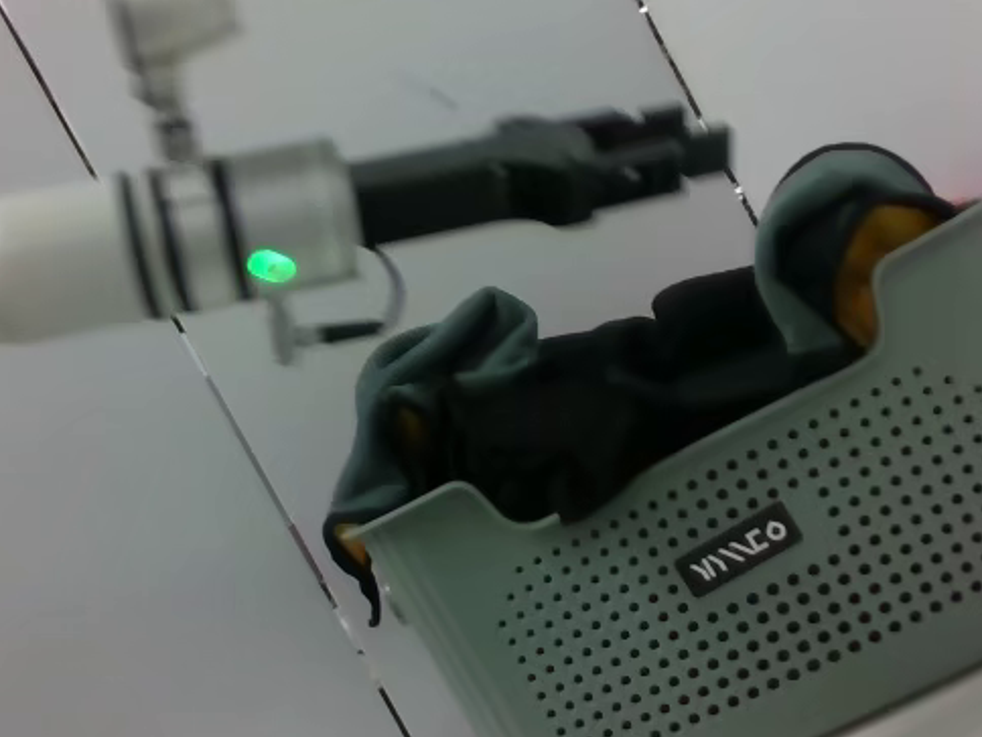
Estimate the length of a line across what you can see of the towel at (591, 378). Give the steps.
True size ~ 30.5 cm
Endpoints: (337, 485), (884, 257)
Size in pixels = sqrt((884 - 337)**2 + (485 - 257)**2) = 593 px
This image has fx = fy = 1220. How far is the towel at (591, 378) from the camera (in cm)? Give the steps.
Depth = focal length * true size / size in pixels = 1220 * 30.5 / 593 = 62.7 cm
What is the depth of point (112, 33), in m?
0.812
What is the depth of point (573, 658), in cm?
59.5
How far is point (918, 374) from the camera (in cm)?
56.0
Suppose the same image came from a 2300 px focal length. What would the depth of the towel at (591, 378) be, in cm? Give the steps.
Depth = focal length * true size / size in pixels = 2300 * 30.5 / 593 = 118.3 cm
